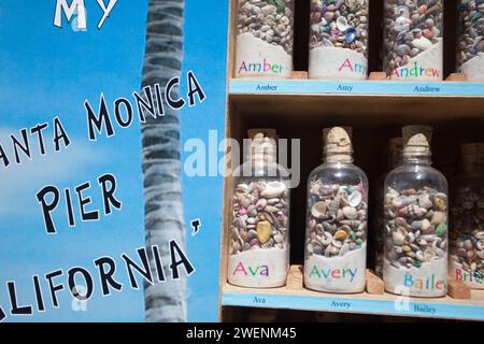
### Tell me if the cork stopper at [338, 144] would slide into a 1in opening without touching the sides.
Options: No | Yes
Yes

### Would a 3in slot accommodate the bottle filled with pebbles at [415, 223] widthwise?
Options: Yes | No
Yes

### Which of these two is the bigger thing: the bottle neck at [417, 159], the bottle filled with pebbles at [415, 223]?
Options: the bottle filled with pebbles | the bottle neck
the bottle filled with pebbles

